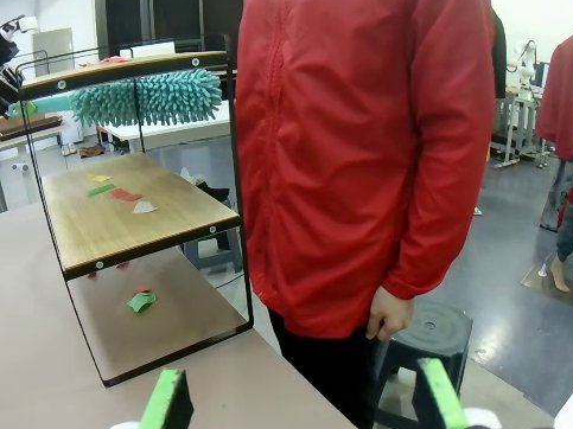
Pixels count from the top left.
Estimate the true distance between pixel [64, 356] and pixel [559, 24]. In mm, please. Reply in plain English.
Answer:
Looks like 6284 mm.
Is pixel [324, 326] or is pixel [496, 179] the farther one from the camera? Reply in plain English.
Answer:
Pixel [496, 179] is more distant.
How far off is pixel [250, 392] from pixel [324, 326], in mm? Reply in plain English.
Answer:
I'd say 205 mm.
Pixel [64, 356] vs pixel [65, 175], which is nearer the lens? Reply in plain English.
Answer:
Pixel [64, 356] sits closer.
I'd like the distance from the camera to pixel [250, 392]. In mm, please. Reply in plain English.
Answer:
I'd estimate 443 mm.
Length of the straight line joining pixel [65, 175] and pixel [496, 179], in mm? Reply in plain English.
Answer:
Around 3930 mm, point to point.
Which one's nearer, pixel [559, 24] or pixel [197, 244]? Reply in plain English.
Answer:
It's pixel [197, 244].
